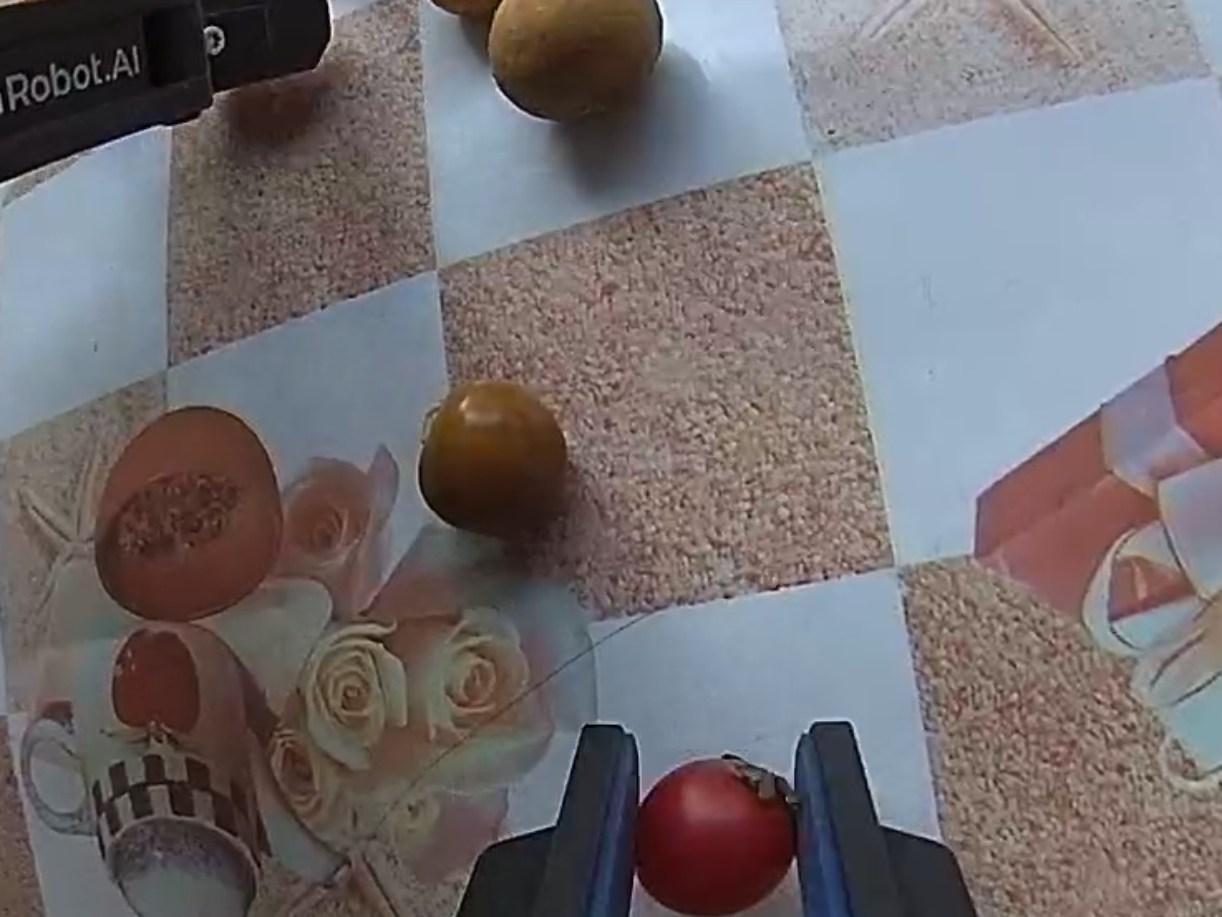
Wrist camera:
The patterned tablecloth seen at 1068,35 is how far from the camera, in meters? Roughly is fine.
about 0.14 m
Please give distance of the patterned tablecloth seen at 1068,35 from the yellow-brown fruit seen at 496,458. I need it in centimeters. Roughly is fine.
about 11 cm
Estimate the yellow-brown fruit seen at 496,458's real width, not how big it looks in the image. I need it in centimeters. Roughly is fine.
about 2 cm
